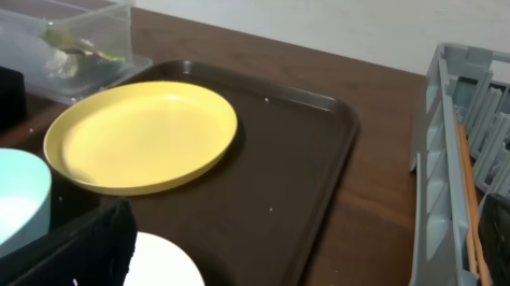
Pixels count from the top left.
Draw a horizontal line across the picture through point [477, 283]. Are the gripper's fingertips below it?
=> no
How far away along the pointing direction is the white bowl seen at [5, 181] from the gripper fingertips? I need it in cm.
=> 14.7 cm
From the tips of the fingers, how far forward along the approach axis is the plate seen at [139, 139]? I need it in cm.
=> 25.0 cm
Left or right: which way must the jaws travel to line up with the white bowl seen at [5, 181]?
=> left
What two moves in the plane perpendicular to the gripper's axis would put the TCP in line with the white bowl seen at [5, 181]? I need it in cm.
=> 23.2 cm left; 10.0 cm down
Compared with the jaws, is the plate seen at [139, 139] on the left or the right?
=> left
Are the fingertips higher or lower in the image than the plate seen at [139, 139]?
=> lower
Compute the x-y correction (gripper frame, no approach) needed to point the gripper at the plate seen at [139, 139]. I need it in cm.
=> 17.5 cm left; 12.4 cm down
